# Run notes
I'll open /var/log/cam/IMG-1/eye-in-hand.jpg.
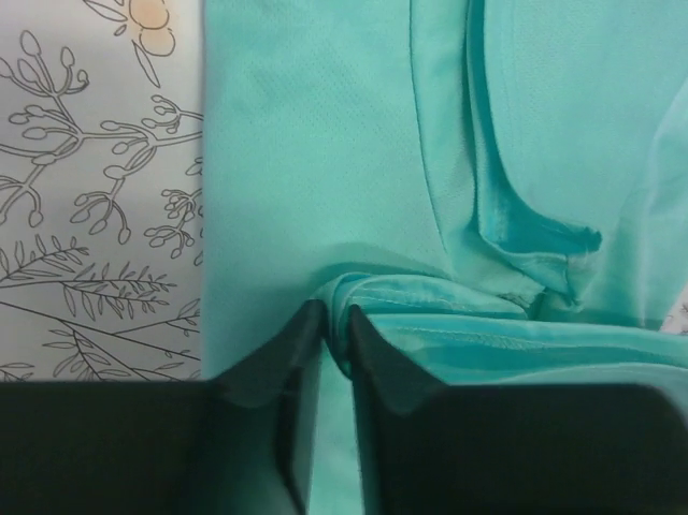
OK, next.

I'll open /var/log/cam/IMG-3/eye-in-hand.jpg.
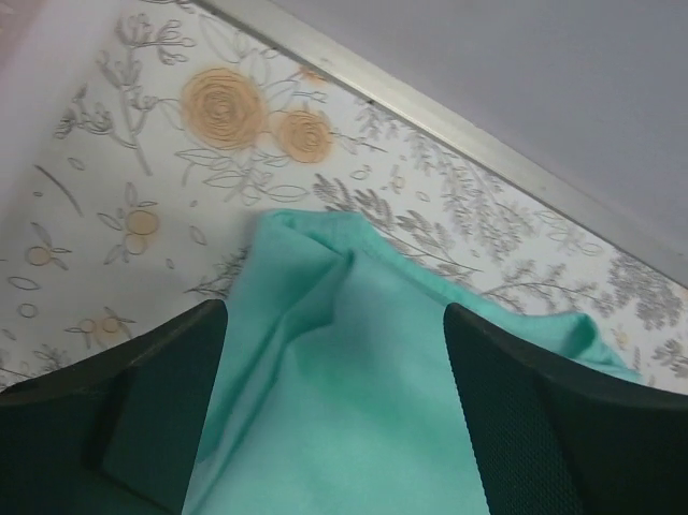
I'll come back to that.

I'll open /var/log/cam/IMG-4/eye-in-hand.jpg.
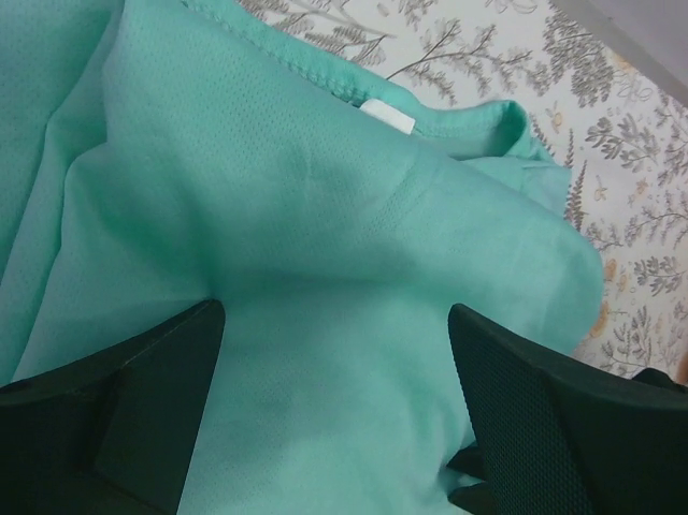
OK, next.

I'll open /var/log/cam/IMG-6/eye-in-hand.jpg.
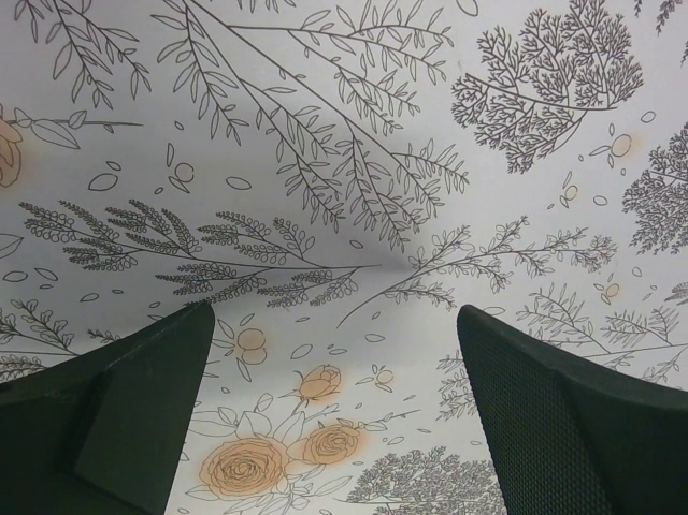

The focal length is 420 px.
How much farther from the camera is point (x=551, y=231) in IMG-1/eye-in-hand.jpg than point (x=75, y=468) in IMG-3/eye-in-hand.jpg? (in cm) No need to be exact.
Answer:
10 cm
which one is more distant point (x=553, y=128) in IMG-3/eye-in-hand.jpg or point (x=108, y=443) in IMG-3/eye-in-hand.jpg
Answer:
point (x=553, y=128) in IMG-3/eye-in-hand.jpg
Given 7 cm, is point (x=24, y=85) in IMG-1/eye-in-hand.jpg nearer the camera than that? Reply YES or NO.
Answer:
NO
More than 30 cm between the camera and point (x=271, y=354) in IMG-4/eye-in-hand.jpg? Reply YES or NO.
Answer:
NO
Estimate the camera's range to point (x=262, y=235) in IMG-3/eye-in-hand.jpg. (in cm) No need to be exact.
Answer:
20 cm
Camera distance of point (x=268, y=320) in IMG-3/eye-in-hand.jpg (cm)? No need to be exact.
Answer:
20 cm
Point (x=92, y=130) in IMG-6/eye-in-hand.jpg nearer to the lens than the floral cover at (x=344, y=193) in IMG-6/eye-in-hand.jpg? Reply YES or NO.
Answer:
YES
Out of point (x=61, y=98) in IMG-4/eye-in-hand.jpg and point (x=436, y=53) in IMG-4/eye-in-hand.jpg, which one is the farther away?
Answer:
point (x=436, y=53) in IMG-4/eye-in-hand.jpg
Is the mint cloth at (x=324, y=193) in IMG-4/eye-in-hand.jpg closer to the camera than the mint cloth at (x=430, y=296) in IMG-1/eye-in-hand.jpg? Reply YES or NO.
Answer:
YES
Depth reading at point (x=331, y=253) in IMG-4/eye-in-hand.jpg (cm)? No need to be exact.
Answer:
15 cm
